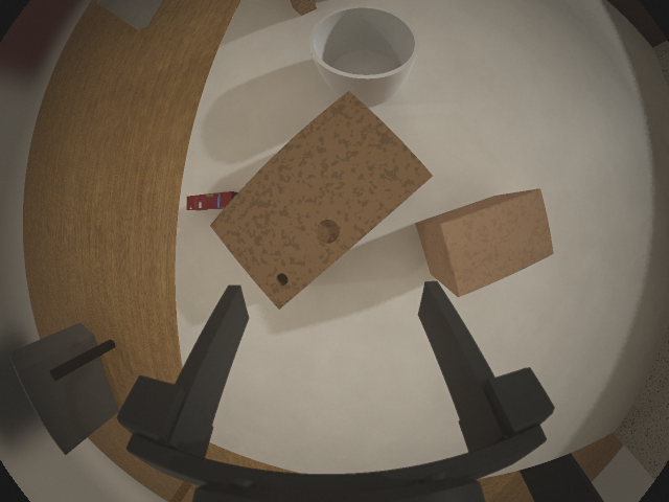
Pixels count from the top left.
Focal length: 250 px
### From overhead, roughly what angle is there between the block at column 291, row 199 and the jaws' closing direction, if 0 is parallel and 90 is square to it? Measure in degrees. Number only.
41

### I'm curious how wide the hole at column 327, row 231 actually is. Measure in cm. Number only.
1.6

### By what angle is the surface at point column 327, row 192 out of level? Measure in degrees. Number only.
0

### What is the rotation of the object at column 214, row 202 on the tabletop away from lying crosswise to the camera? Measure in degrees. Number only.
0

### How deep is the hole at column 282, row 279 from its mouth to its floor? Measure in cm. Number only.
0.9

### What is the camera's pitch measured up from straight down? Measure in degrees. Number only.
10

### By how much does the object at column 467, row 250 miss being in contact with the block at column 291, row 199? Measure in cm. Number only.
2.5

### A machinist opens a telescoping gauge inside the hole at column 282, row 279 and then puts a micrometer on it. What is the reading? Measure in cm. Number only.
0.9

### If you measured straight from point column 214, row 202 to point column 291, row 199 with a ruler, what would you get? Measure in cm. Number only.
9.8

